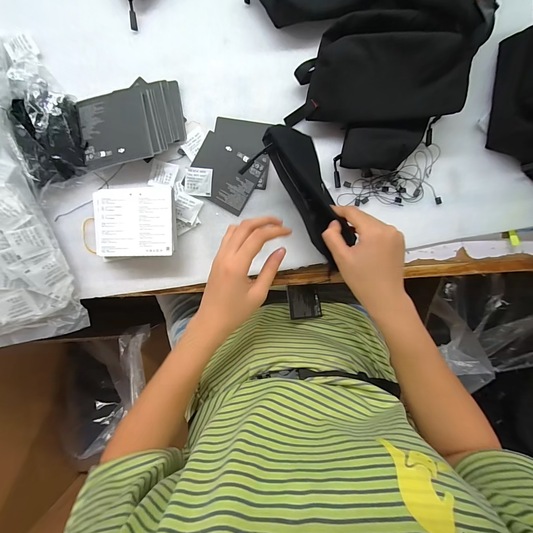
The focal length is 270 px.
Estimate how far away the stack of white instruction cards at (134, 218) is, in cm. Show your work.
Opposite edges: (93, 222), (175, 222)
Real size ≈ 11.8 cm
Size in pixels = 175 − 93 = 82 px
Distance = focal length × real size / size in pixels = 270 × 11.8 / 82 = 38.9 cm
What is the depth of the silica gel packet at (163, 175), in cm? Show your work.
Opposite edges: (150, 171), (176, 176)
Real size ≈ 4.0 cm
Size in pixels = √((176 − 150)² + (176 − 171)²) = 26 px
Distance = focal length × real size / size in pixels = 270 × 4.0 / 26 = 41.5 cm
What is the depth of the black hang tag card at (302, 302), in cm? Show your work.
Opposite edges: (288, 302), (320, 302)
Real size ≈ 4.9 cm
Size in pixels = 320 − 288 = 32 px
Distance = focal length × real size / size in pixels = 270 × 4.9 / 32 = 41.3 cm
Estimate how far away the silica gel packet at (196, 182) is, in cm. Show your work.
Opposite edges: (198, 167), (198, 197)
Real size ≈ 4.4 cm
Size in pixels = 197 − 167 = 30 px
Distance = focal length × real size / size in pixels = 270 × 4.4 / 30 = 39.6 cm
